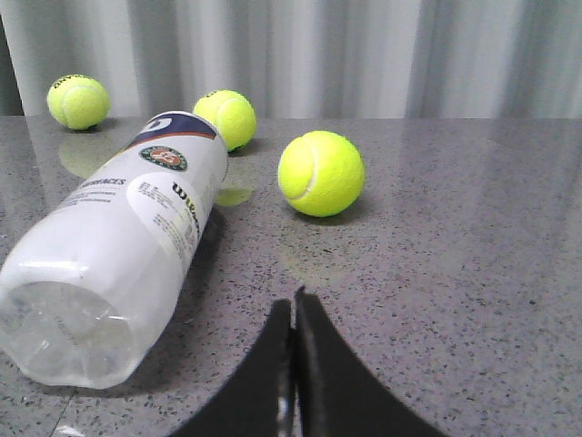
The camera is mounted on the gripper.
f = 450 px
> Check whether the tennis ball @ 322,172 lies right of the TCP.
yes
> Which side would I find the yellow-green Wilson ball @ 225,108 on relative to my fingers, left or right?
Left for the yellow-green Wilson ball @ 225,108.
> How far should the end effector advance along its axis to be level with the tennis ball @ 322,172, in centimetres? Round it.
Something like 21cm.
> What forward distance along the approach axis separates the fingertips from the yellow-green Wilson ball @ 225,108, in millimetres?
362mm from the fingertips.
